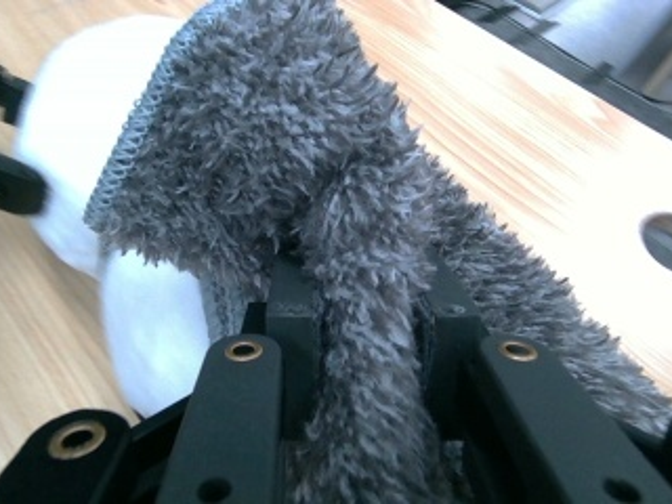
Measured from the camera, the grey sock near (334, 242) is 0.086m away.
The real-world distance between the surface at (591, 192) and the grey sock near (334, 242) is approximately 0.288m.
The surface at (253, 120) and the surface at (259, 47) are 0.014m apart.
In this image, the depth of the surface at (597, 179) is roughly 0.320m.
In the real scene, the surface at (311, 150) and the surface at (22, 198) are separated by 0.168m, point to point.
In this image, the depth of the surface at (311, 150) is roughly 0.088m.
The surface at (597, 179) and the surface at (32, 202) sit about 0.339m from each other.
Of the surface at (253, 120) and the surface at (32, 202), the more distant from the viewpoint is the surface at (32, 202).
